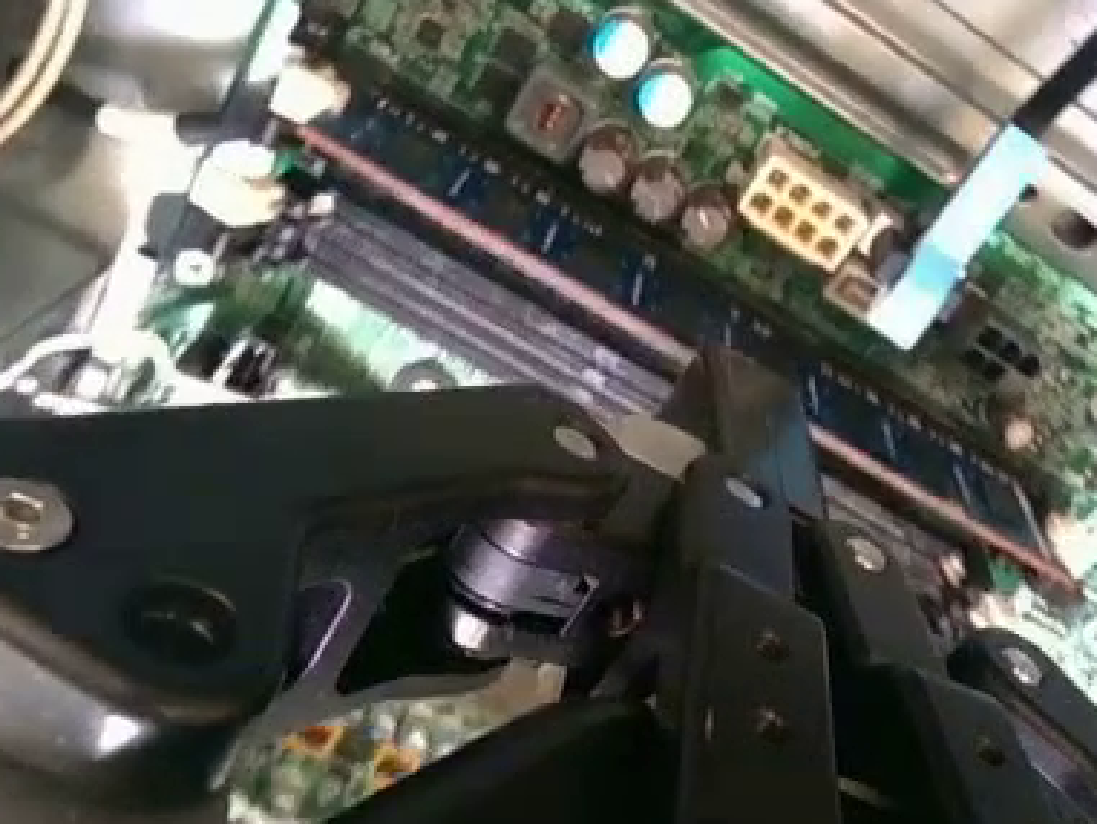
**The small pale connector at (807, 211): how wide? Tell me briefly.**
Around 1.3 cm, I'd say.

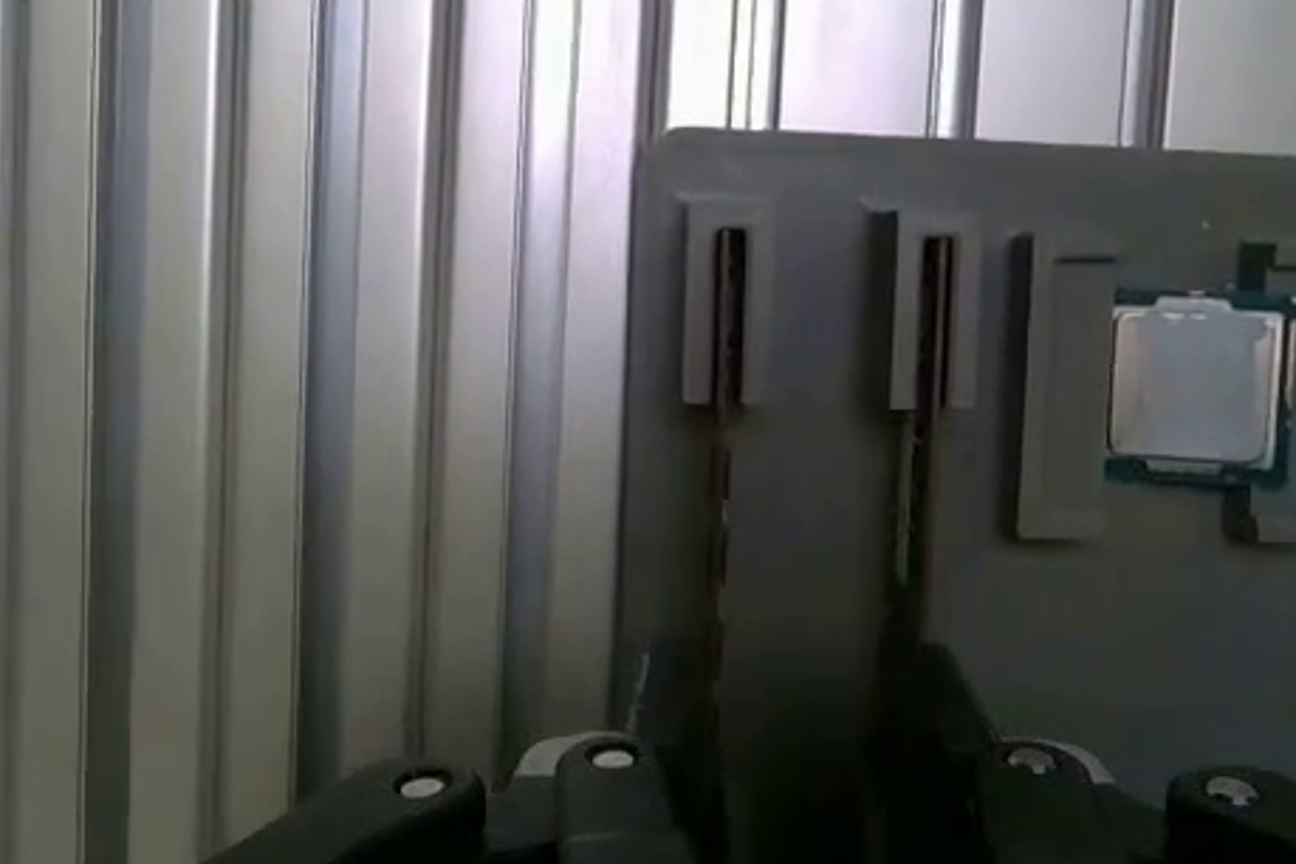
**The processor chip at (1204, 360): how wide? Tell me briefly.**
Around 3.2 cm, I'd say.

